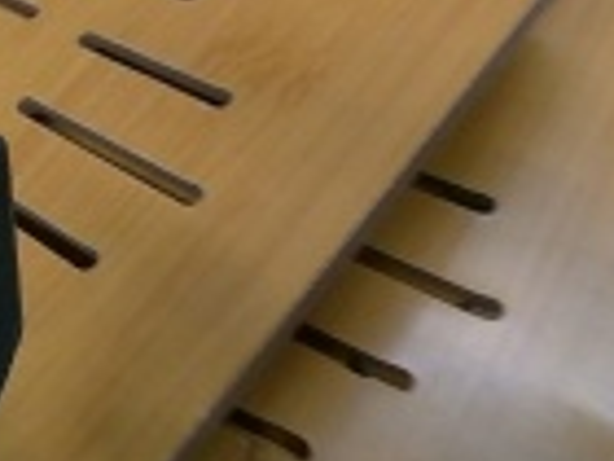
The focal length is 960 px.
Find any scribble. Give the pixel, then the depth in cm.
I can't tell, because I don't see any scribble.
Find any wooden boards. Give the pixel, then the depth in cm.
(203,151), 14.1 centimeters
